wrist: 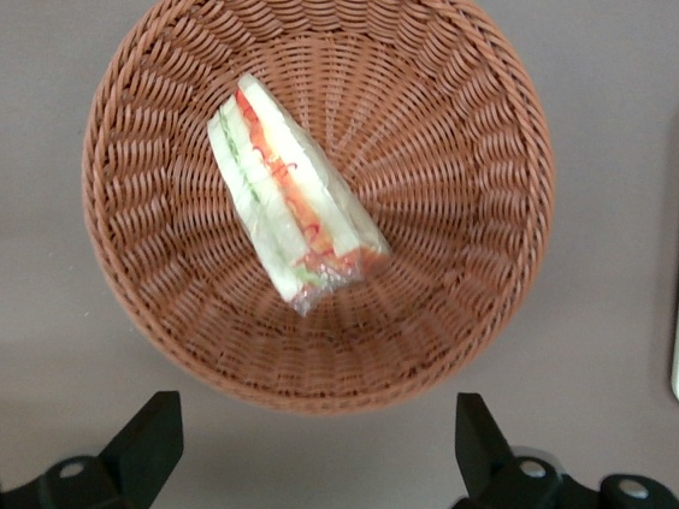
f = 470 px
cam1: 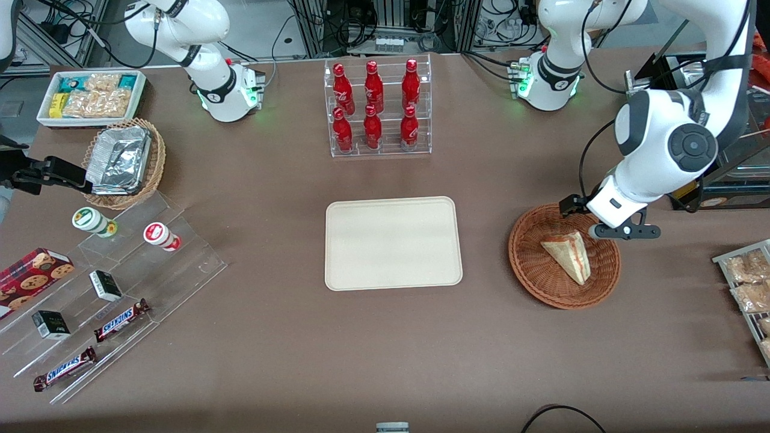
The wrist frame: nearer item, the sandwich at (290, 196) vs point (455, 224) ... the sandwich at (290, 196)
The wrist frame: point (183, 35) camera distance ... 27.7 cm
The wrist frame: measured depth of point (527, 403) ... 38.2 cm
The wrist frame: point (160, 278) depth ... 33.0 cm
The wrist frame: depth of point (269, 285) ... 34.9 cm
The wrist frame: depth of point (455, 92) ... 30.3 cm
